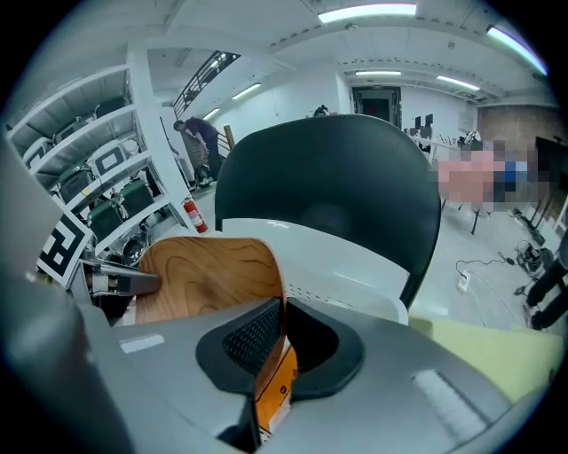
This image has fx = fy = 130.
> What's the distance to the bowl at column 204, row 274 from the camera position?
That's 165 mm.
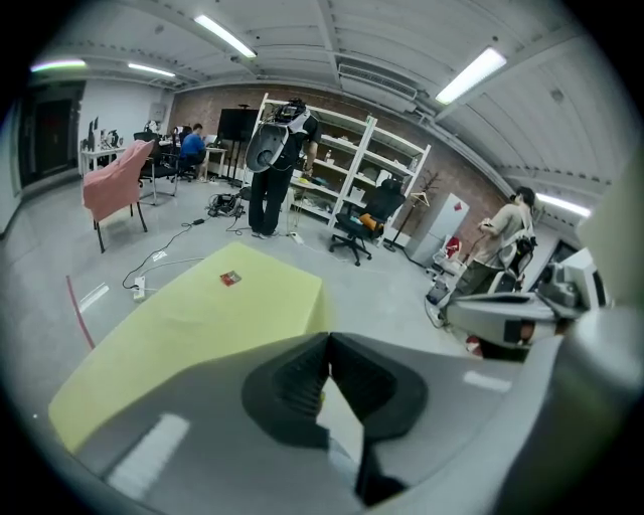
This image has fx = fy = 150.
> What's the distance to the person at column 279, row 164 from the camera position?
That's 1206 mm.
